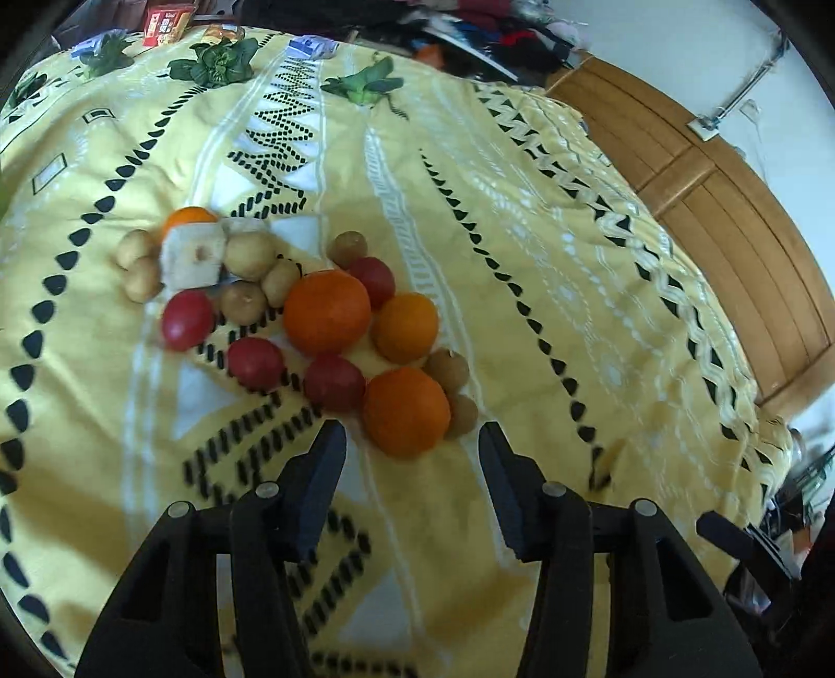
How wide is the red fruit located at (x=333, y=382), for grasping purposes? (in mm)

approximately 27 mm

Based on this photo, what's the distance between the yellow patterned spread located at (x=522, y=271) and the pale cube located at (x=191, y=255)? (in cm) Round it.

approximately 26 cm

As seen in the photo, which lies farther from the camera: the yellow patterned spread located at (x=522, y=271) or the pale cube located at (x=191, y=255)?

the yellow patterned spread

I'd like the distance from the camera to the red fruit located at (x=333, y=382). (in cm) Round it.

approximately 14 cm

